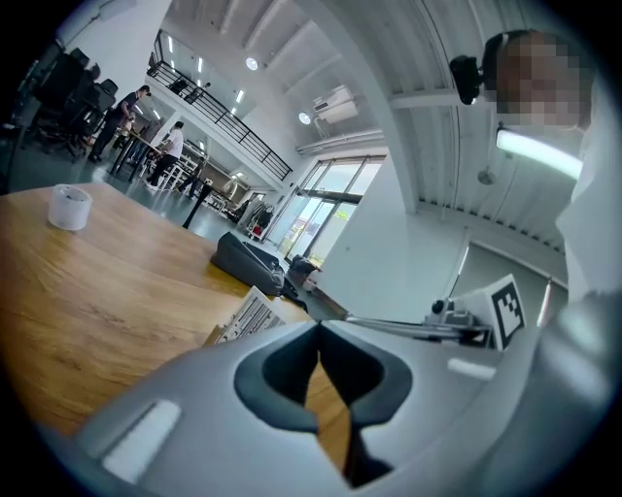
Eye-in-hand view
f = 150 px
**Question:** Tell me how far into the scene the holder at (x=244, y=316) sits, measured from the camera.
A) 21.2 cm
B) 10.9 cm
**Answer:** A)

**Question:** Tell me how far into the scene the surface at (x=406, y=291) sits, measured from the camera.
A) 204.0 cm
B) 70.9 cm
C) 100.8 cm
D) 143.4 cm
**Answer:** A)

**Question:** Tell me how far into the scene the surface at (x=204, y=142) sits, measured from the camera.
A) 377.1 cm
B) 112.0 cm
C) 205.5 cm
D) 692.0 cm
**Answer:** A)

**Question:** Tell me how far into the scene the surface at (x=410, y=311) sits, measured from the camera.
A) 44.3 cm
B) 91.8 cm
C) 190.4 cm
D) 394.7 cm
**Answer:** C)

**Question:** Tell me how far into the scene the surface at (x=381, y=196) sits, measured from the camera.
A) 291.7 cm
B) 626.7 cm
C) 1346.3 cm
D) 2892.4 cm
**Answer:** A)

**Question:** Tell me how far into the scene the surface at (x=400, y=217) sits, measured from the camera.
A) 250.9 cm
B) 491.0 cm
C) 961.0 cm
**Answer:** A)

